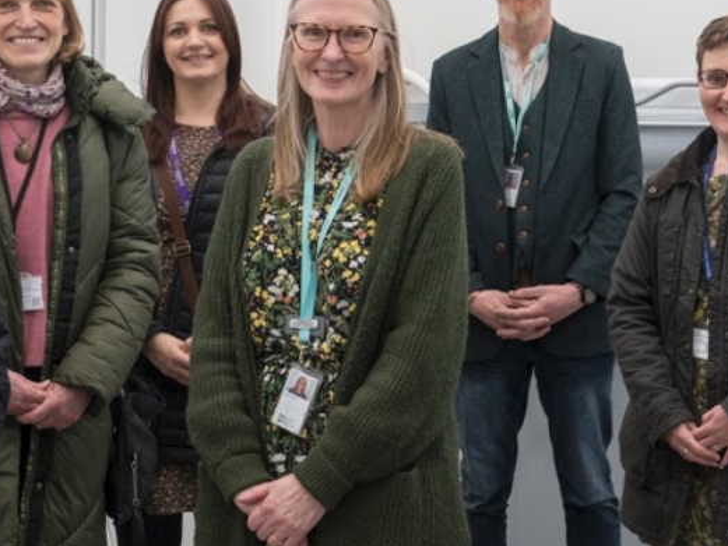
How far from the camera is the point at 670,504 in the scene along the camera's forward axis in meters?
3.04

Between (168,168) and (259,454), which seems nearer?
(259,454)

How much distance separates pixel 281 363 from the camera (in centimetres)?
240

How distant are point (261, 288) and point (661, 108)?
112 inches

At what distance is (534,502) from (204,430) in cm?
284

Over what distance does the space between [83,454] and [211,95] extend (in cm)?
77

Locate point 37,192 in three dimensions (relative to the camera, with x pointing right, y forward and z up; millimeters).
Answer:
(-520, 2843, 129)

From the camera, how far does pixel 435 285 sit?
2.34 meters

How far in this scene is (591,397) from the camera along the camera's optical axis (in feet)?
12.9

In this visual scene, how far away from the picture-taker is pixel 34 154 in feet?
9.36

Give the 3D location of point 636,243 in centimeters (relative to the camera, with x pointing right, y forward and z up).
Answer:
(47, 316, 5)

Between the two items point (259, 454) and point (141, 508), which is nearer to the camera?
point (259, 454)

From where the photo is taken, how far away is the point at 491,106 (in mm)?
3898

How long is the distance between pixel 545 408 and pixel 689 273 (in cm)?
92

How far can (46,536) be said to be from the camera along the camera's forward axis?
2814 mm

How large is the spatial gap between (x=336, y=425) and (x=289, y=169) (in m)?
0.37

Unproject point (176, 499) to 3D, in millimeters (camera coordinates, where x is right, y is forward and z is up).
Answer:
(-333, 3169, -402)

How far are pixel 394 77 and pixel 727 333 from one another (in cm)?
89

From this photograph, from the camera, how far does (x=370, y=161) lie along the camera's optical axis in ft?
7.82

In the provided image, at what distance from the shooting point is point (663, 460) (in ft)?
10.0

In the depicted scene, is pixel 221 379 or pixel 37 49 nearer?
pixel 221 379
